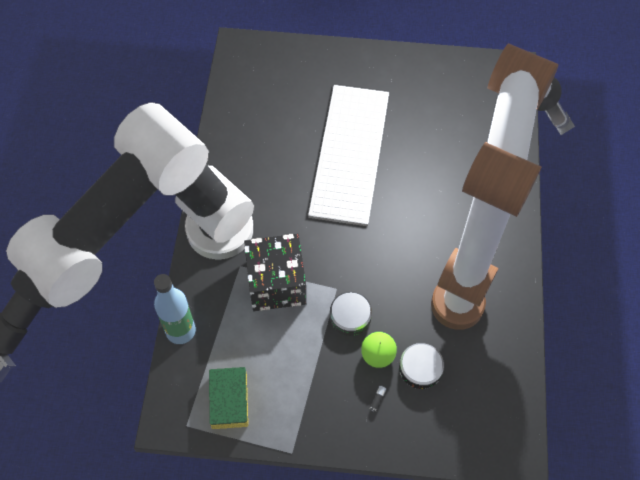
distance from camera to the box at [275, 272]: 1.66 m
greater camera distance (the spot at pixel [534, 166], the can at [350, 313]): the can at [350, 313]
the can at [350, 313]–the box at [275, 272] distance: 0.17 m
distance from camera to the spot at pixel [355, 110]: 1.94 m
